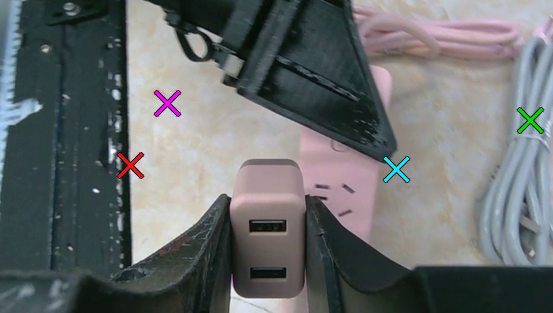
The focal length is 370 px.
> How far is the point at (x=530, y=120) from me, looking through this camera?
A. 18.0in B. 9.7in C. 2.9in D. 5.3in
B
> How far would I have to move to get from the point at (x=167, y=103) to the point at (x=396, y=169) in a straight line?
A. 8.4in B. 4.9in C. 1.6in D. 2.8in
A
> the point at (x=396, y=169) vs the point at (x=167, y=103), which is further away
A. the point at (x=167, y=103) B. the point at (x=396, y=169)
A
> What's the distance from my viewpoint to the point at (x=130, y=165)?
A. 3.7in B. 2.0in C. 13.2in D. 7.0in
C
